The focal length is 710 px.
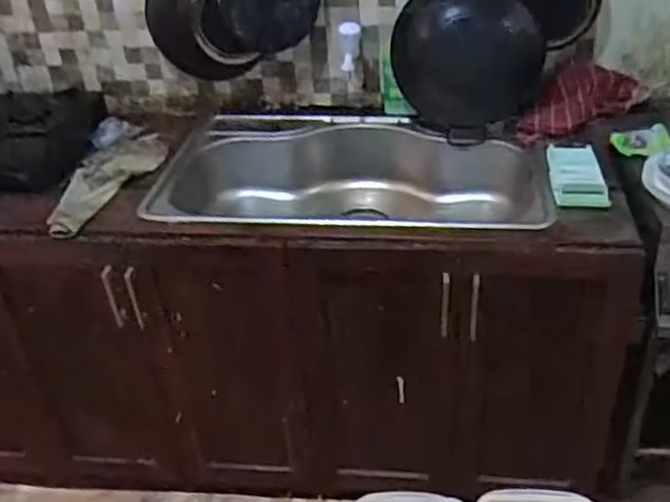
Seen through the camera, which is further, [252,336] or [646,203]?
[252,336]

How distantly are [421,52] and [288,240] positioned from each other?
0.539m

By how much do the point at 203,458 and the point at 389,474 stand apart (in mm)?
468

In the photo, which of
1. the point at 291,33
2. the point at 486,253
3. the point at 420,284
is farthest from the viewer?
the point at 291,33

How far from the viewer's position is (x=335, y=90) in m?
1.781

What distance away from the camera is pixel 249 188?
1.793 m

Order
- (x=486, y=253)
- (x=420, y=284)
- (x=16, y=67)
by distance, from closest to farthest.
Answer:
1. (x=486, y=253)
2. (x=420, y=284)
3. (x=16, y=67)

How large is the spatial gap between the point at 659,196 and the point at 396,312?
58.2 centimetres

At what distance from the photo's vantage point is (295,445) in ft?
5.636

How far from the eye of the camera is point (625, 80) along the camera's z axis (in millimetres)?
1637

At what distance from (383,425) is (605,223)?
66.6cm

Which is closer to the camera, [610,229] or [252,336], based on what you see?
[610,229]

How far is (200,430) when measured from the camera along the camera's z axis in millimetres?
1739

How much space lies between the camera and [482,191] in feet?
5.568

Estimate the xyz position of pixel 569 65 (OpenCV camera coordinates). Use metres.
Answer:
(0.531, -0.422, 1.582)

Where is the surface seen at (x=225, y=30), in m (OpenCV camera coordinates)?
(-0.254, -0.513, 1.663)

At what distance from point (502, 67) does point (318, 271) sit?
2.062 feet

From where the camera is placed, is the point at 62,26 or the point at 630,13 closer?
the point at 630,13

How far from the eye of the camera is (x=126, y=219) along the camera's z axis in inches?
57.75

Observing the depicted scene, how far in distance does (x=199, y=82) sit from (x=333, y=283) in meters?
0.658

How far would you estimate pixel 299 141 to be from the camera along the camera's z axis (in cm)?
174.9

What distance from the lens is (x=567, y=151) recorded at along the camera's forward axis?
58.74 inches

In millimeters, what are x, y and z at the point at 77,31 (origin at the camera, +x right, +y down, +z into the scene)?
(-647, -552, 1816)
